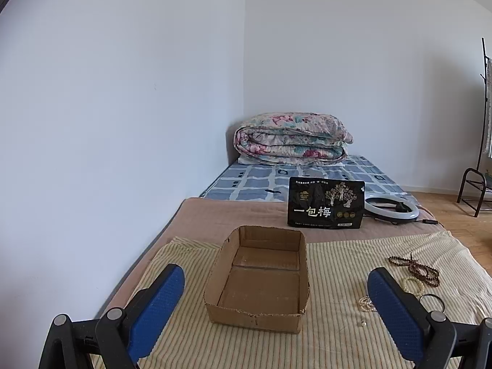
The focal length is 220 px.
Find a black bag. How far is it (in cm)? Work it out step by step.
Pixel: (326, 203)
Edge pixels: (325, 227), (327, 178)
Apparent size = sqrt((327 - 325)^2 + (227 - 178)^2) = 49 px
Real size: about 14.9 cm
Depth = focal length * real size / apparent size = 220 * 14.9 / 49 = 66.9 cm
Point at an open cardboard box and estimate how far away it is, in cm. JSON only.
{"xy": [260, 284], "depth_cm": 45.0}
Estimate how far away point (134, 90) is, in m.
0.429
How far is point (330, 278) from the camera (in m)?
0.470
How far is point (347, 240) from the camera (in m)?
0.615
